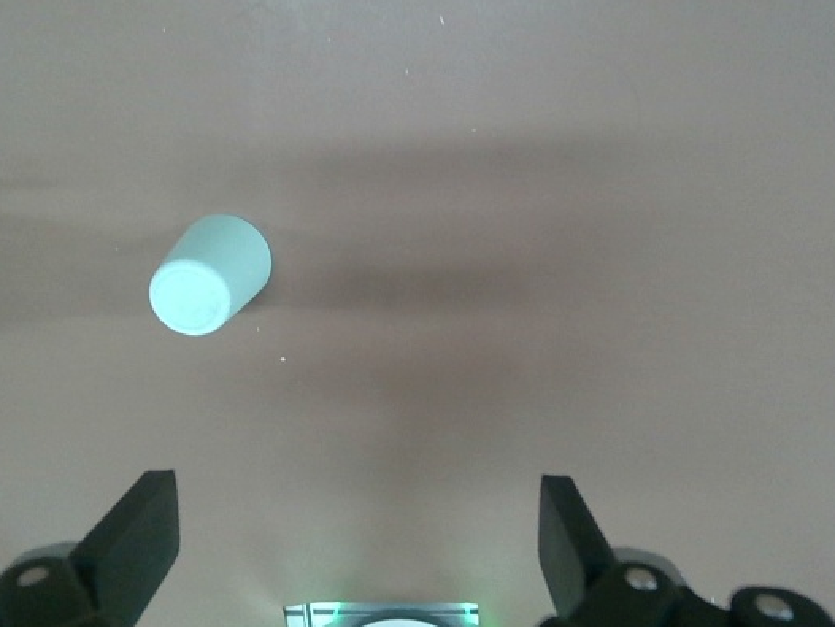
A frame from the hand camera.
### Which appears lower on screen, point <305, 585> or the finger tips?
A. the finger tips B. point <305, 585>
B

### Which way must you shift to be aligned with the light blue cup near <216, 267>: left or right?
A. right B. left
B

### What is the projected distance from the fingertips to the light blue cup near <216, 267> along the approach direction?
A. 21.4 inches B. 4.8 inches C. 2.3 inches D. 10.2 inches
D

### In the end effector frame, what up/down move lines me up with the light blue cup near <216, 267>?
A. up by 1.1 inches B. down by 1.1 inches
A

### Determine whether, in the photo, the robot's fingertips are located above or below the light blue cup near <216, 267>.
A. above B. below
B

